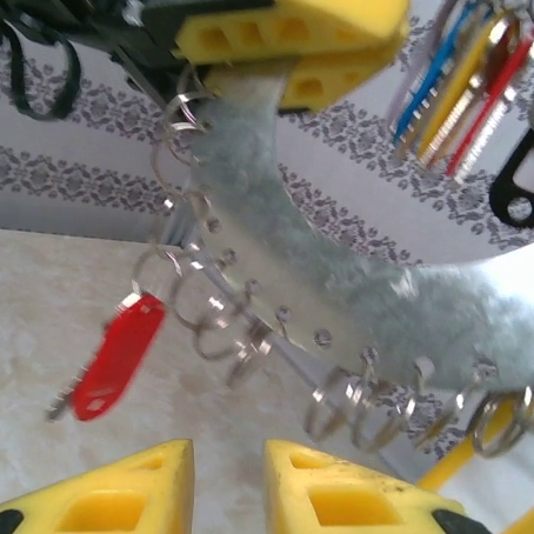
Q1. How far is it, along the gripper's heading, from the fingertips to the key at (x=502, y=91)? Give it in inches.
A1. 2.9 inches.

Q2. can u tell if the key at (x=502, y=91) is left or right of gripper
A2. Right.

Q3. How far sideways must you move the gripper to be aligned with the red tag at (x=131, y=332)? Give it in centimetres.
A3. 2.9 centimetres to the left.

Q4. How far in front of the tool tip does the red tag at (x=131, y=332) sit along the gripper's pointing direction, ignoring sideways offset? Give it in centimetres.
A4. 5.2 centimetres.

